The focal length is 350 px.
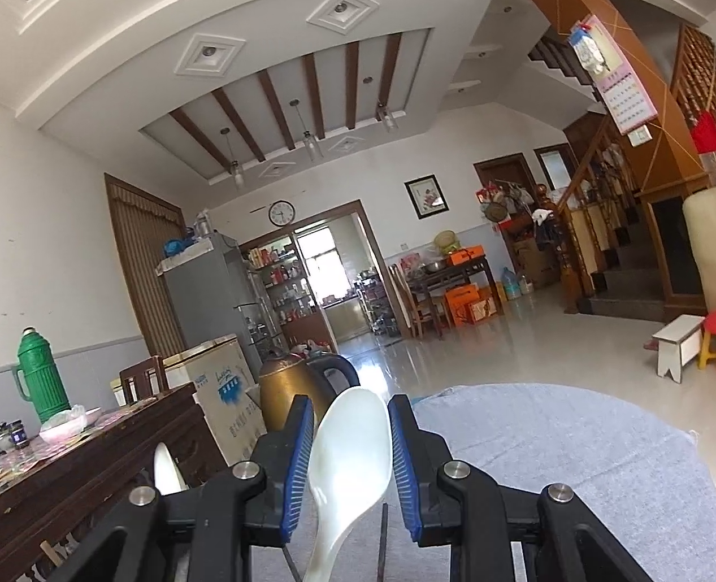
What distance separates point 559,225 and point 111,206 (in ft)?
12.44

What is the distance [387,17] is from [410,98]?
1617mm

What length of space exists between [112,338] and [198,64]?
194.1 centimetres

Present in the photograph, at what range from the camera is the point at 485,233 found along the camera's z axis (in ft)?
15.35

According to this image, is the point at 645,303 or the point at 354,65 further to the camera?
the point at 354,65

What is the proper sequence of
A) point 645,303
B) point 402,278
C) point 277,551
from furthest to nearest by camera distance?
1. point 402,278
2. point 645,303
3. point 277,551

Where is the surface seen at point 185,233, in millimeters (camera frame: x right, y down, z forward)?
(-2071, -720, 3797)

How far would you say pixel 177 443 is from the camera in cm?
72.9

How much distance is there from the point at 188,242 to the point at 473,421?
301.1cm

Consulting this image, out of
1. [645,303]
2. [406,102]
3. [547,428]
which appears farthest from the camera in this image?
[406,102]

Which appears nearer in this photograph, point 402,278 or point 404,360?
point 404,360

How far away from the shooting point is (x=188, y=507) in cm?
6.4

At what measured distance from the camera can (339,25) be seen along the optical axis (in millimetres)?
1963

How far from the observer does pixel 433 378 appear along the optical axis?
2.64 meters

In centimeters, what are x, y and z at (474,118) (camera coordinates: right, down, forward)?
(179.3, -267.2, 466.5)

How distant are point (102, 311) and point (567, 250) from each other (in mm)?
3691

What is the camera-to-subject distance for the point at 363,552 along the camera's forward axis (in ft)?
1.02

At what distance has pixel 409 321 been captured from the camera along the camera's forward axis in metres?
4.59

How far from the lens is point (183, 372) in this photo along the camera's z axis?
1574 mm

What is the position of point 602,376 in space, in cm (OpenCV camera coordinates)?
(132.0, 43.3, 148.5)

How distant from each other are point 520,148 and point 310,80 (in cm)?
361.1

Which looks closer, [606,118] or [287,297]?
[606,118]

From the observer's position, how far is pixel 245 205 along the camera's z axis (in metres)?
4.61
